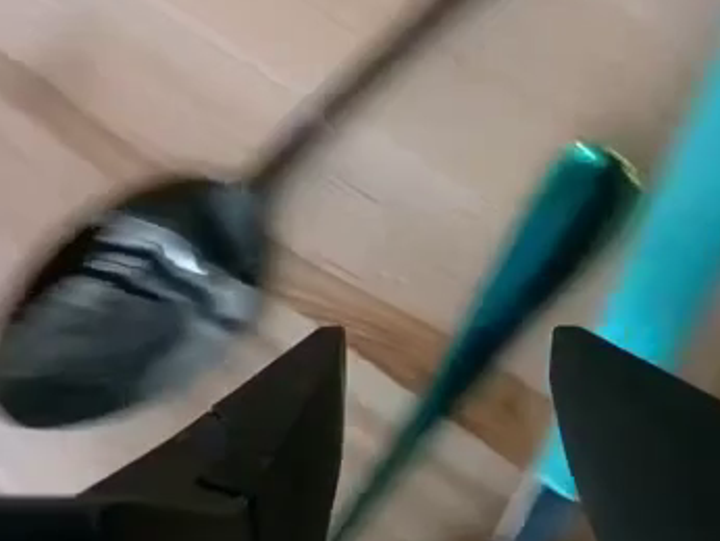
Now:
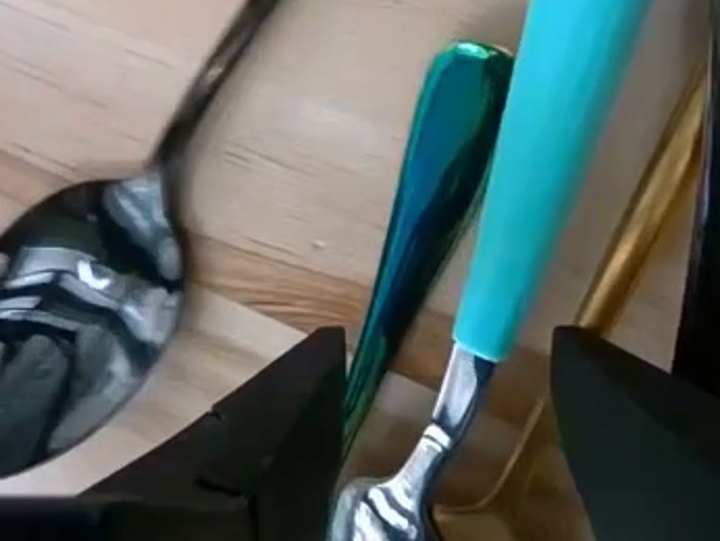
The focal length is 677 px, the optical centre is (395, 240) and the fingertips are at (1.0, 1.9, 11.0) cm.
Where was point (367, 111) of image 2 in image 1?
[466, 177]
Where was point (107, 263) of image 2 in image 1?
[195, 251]
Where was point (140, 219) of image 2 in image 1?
[232, 220]
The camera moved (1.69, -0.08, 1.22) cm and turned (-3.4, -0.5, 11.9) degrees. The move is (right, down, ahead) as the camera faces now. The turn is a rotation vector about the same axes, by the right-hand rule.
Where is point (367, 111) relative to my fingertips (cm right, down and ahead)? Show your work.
Match in image 1: (466, 177)
Lens distortion: small
With the camera's turn undone = (466, 177) rotated by (3.4, 0.5, -11.9) degrees = (454, 122)
Disparity in x = 454 − 367 = 87 px
Pixels from centre = 454 − 395 = 59 px
Depth = (focal length × move right − pixels from centre × move ahead) / disparity = (677 × 1.69 − 59 × 1.22) / 87 = (1144.13 − 71.98) / 87 = 1072.15 / 87 = 12.3 cm
Right of the camera = (x − centre x) × depth / focal length = (367 − 395) × 12.3 / 677 = -0.5 cm
Down from the camera = (y − centre y) × depth / focal length = (111 − 240) × 12.3 / 677 = -2.3 cm
Offset = (right, down, depth) − fingertips = (-0.5, -2.3, 12.3) − (1.0, 1.9, 11.0) = (-1.5, -4.2, 1.3) cm
Would closing now pinch that exact spot? no
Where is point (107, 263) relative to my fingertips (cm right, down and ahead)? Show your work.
Match in image 1: (195, 251)
Lens distortion: small
With the camera's turn undone = (195, 251) rotated by (3.4, 0.5, -11.9) degrees = (204, 251)
Disparity in x = 204 − 107 = 97 px
Pixels from centre = 204 − 395 = -191 px
Depth = (focal length × move right − pixels from centre × move ahead) / disparity = (677 × 1.69 − (-191) × 1.22) / 97 = (1144.13 − (-233.02)) / 97 = 1377.15 / 97 = 14.2 cm
Right of the camera = (x − centre x) × depth / focal length = (107 − 395) × 14.2 / 677 = -6.0 cm
Down from the camera = (y − centre y) × depth / focal length = (263 − 240) × 14.2 / 677 = 0.5 cm
Offset = (right, down, depth) − fingertips = (-6.0, 0.5, 14.2) − (1.0, 1.9, 11.0) = (-7.0, -1.4, 3.2) cm
Would closing now pinch that exact spot? no
